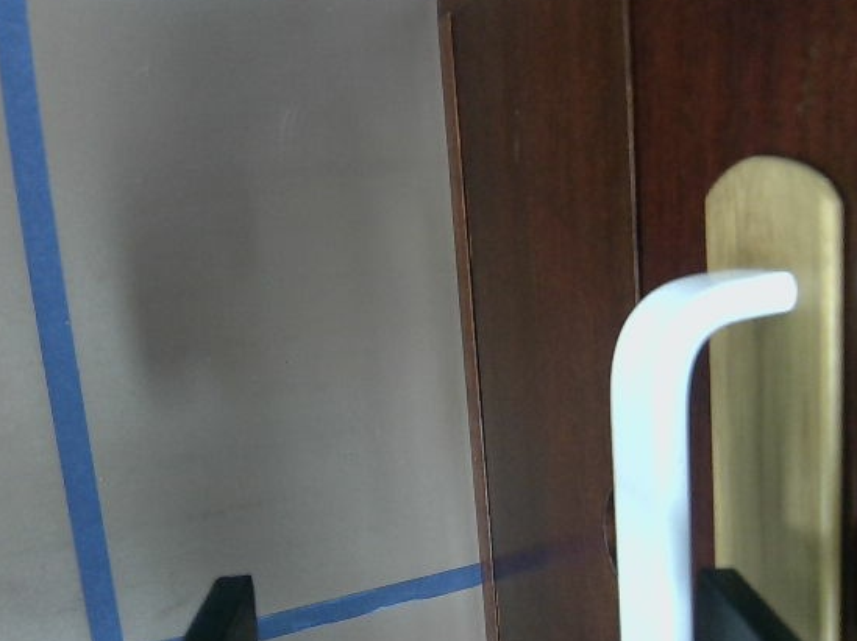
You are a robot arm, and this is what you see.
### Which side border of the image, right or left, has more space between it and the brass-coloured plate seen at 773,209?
Left

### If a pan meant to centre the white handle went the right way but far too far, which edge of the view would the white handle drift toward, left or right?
Left

